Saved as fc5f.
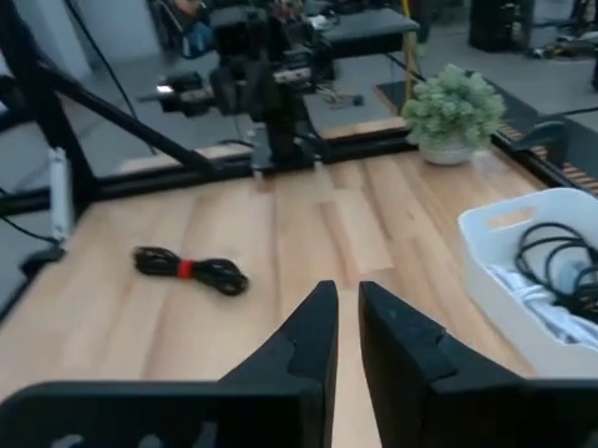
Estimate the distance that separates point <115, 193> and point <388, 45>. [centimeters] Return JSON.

{"answer_cm": 79.2}

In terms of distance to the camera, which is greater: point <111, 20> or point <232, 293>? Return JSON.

{"answer": "point <111, 20>"}

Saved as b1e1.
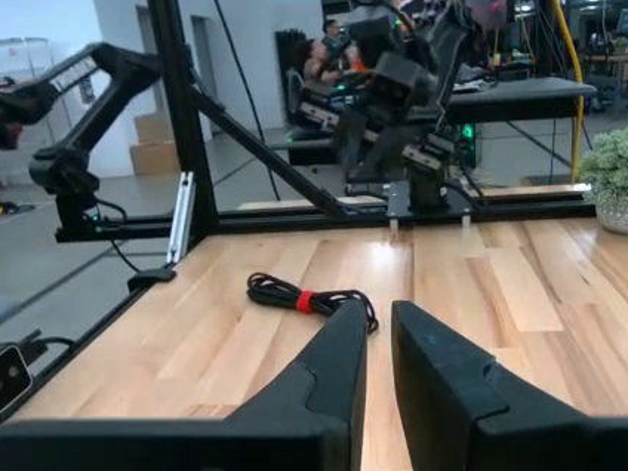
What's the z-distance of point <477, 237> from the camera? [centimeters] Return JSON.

{"answer_cm": 63.7}

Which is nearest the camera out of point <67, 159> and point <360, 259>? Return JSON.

{"answer": "point <360, 259>"}

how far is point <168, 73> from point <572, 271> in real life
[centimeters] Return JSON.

{"answer_cm": 58.5}

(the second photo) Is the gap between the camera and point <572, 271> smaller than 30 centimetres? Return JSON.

{"answer": false}

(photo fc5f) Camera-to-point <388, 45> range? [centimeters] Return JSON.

{"answer_cm": 106.8}

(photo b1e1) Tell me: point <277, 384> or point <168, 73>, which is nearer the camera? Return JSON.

{"answer": "point <277, 384>"}

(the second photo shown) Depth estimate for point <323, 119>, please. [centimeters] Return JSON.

{"answer_cm": 54.3}

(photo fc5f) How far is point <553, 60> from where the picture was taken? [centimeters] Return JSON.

{"answer_cm": 411.3}

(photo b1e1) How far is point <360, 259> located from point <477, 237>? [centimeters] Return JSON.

{"answer_cm": 16.7}

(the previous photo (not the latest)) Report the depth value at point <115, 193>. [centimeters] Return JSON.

{"answer_cm": 69.7}

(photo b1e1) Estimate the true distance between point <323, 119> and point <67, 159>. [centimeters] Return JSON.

{"answer_cm": 42.4}

